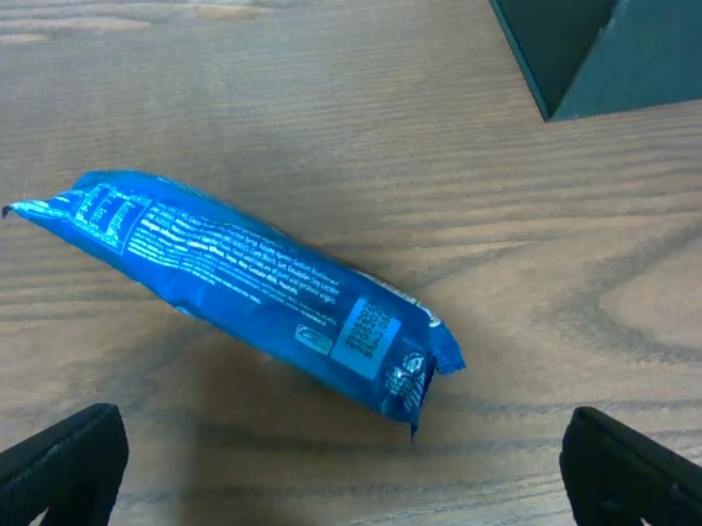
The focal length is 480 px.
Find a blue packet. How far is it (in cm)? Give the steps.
Position in the image: (234, 292)
Endpoints: (74, 184), (431, 378)
Apparent size = √((431 - 74)² + (378 - 184)²) = 406 px
Real size ≈ 15.7 cm
Distance = focal length · real size / apparent size = 480 · 15.7 / 406 = 18.6 cm
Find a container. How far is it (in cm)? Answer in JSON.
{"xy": [660, 53], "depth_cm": 20.7}
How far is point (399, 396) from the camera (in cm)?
15.7
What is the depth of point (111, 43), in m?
0.27
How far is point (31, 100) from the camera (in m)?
0.26
